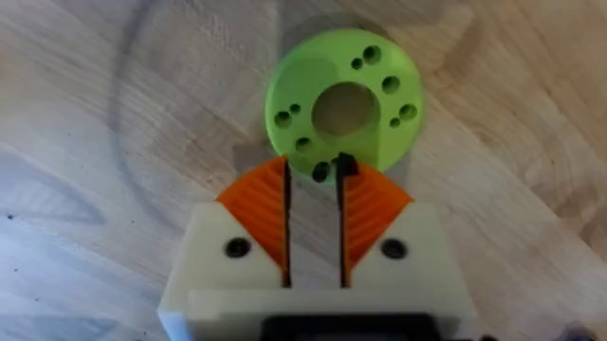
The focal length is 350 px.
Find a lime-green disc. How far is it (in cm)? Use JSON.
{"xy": [346, 56], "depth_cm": 18.8}
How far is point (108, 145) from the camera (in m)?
0.215
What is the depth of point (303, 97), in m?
0.193
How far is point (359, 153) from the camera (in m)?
0.211
